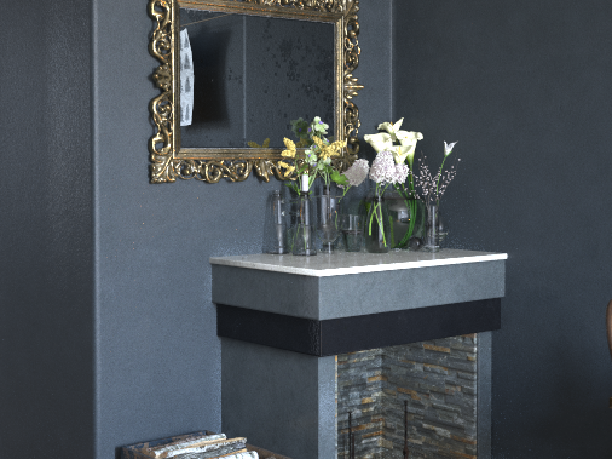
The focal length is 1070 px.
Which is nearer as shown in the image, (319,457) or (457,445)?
(319,457)

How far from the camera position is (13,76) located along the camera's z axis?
4.15m

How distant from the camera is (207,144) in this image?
158 inches

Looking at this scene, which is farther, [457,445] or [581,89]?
[457,445]

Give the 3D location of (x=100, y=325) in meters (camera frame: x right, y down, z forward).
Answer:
(-0.73, 0.34, 3.77)

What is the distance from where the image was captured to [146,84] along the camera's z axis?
12.6ft

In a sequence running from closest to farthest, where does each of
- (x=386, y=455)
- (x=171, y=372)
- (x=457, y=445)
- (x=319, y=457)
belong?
(x=319, y=457)
(x=171, y=372)
(x=457, y=445)
(x=386, y=455)

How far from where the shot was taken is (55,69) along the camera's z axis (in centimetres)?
390

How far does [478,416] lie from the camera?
431 centimetres

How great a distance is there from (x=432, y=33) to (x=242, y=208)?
1122 millimetres

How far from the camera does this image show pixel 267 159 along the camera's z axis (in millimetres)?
4215

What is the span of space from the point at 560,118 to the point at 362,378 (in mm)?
1366

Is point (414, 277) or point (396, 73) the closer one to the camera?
point (414, 277)

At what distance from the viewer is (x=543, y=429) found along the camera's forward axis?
4.20m

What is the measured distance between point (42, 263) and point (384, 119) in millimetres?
1603

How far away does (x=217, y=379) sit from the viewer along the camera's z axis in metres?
4.13

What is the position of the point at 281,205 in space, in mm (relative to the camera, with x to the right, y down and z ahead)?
(-98, -95, 4205)

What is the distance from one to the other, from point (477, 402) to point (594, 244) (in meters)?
0.80

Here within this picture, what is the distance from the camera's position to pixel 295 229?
4.15m

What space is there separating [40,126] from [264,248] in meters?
0.99

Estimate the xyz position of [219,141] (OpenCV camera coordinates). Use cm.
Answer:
(-33, -34, 405)

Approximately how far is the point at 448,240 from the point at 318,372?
1047 millimetres

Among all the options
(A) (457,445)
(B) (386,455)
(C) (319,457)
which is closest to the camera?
(C) (319,457)
